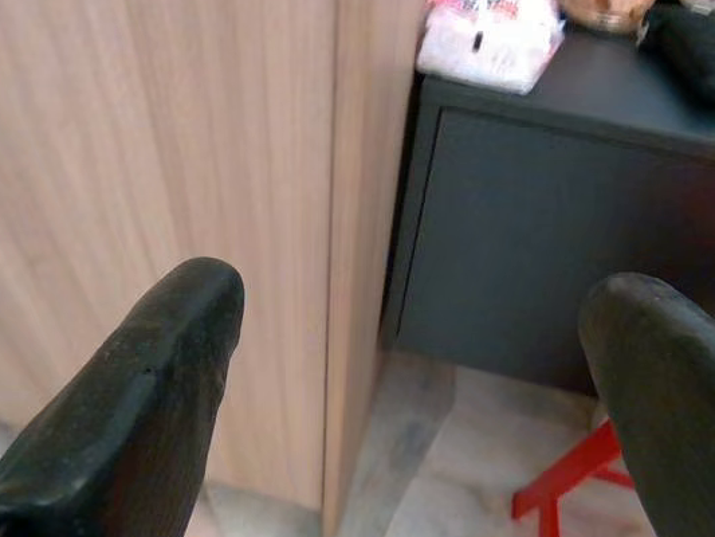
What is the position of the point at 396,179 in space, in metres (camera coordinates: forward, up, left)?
(0.479, 0.079, -0.036)

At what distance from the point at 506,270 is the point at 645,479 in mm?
460

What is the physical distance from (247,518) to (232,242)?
1.642 ft

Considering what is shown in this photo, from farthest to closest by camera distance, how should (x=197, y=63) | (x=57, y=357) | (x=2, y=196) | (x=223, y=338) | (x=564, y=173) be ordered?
1. (x=57, y=357)
2. (x=564, y=173)
3. (x=2, y=196)
4. (x=197, y=63)
5. (x=223, y=338)

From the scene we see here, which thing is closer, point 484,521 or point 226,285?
point 226,285

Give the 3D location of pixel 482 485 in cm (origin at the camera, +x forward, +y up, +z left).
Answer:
(77.2, -31.1, -18.1)

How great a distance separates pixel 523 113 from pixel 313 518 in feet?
1.883

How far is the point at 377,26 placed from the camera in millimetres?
267

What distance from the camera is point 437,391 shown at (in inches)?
34.60

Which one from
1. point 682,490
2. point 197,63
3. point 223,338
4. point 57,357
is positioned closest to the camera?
point 682,490

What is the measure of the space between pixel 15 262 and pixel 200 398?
43.1 cm

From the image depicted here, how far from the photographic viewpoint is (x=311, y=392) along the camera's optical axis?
17.95 inches

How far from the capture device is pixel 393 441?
0.812 m

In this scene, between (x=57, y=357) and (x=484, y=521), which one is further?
(x=484, y=521)

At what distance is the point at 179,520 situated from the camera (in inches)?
3.05

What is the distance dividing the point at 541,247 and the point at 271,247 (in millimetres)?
271

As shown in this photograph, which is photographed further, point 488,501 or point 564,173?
point 488,501

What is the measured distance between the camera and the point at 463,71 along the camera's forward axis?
1.363 ft

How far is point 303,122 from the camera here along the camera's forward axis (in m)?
0.279

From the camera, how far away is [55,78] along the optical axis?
0.990ft

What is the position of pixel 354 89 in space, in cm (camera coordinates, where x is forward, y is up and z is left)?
(26.4, 8.6, 0.1)

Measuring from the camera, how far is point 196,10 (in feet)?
0.832

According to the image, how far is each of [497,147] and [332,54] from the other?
22.8 centimetres
